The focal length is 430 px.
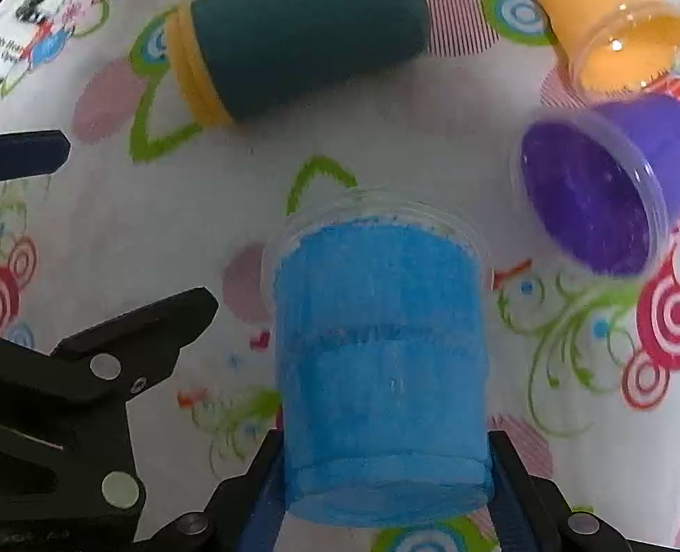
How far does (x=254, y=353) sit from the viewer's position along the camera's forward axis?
0.609 feet

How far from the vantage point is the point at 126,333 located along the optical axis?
0.09 metres

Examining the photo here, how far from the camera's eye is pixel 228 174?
19.9cm

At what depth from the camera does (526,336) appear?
0.17 meters

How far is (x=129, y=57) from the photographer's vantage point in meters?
0.22

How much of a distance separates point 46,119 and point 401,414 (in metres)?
0.29

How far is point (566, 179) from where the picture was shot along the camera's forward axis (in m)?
0.16

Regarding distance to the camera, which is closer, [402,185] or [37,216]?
[402,185]

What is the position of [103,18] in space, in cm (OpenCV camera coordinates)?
(-17.3, -18.9, 23.1)

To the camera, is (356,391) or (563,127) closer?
(356,391)

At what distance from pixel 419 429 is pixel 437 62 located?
0.602ft

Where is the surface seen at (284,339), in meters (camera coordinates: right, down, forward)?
(-0.015, 0.016, 0.112)

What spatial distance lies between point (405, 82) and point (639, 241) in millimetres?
132

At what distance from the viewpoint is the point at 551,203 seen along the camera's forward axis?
168mm

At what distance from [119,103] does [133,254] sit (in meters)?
0.10

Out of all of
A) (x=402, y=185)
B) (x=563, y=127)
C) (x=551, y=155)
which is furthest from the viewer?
(x=402, y=185)

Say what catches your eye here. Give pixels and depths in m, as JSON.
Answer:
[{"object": "purple cup", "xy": [606, 184], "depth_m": 0.141}, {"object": "blue cup", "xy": [382, 371], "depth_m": 0.093}, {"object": "flowered tablecloth", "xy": [599, 413], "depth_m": 0.164}]

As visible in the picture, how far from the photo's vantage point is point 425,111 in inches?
7.59
